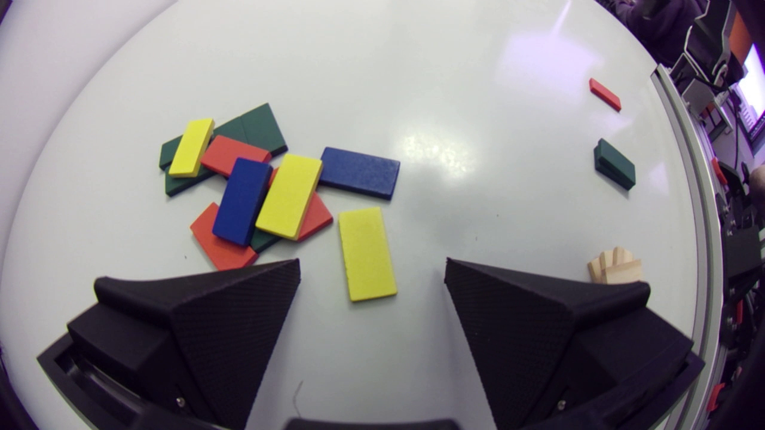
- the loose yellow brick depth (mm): 120
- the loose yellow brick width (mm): 21
